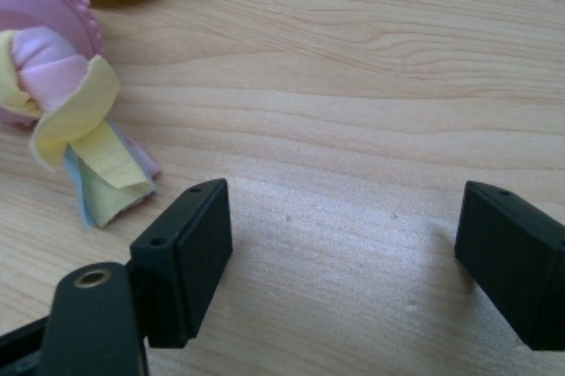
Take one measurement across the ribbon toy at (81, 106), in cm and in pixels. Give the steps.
Physical span ~ 2.6 cm
Edges: (30, 145), (118, 79)
Span in pixels = sqrt((118 - 30)**2 + (145 - 79)**2) = 110 px
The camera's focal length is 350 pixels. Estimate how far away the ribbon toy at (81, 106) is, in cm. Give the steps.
Depth = focal length * physical span / span in pixels = 350 * 2.6 / 110 = 8.3 cm
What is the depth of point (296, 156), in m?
0.119
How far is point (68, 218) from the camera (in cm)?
10.8
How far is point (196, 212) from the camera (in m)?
0.073
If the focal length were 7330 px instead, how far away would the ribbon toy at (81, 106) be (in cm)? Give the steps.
Depth = focal length * physical span / span in pixels = 7330 * 2.6 / 110 = 173.3 cm
